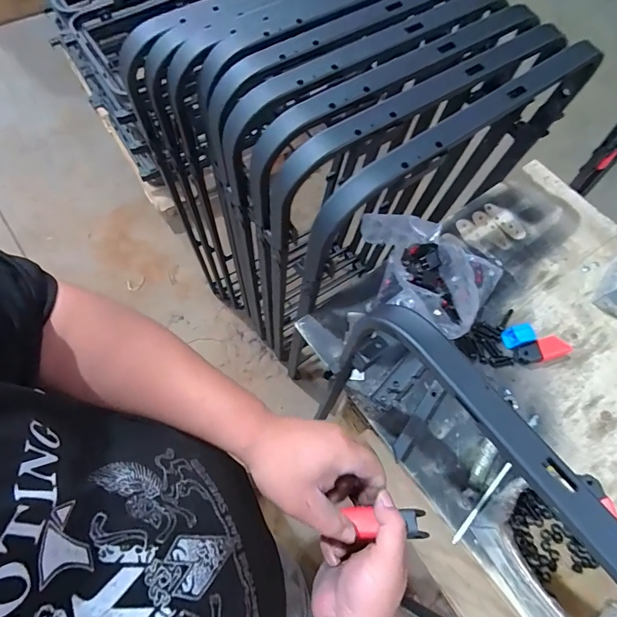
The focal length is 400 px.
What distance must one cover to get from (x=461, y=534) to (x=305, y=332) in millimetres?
376

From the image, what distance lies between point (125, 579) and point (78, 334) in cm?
18.4

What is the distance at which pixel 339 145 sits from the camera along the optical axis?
1.464ft

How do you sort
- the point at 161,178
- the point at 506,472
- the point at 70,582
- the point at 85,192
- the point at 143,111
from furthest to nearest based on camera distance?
the point at 85,192 > the point at 161,178 > the point at 143,111 > the point at 506,472 > the point at 70,582

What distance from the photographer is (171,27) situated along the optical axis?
0.535 meters

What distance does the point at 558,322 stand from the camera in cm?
70.0

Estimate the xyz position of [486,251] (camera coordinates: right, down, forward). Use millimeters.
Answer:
(336, -108, 753)

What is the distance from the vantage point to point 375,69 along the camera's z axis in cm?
49.9

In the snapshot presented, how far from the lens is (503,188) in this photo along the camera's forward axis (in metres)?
0.811

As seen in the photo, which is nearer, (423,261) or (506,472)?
(506,472)

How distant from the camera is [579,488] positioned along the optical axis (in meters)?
0.298

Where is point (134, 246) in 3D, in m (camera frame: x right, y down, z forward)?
(-0.692, -0.245, 1.588)

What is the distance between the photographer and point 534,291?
72.3 cm

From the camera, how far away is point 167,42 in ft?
1.746

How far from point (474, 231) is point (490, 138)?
18.0cm

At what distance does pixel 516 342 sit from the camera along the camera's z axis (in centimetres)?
66.4

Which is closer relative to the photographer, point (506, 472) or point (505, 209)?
point (506, 472)

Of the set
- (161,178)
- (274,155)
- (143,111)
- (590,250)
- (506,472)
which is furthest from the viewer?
(161,178)

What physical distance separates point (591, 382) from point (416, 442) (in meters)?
0.319

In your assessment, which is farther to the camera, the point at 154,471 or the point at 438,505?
the point at 438,505

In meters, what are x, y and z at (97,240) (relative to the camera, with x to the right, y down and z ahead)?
(-0.847, -0.273, 1.601)

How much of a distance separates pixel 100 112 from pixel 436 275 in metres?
1.679

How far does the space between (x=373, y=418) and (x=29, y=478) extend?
0.496 m
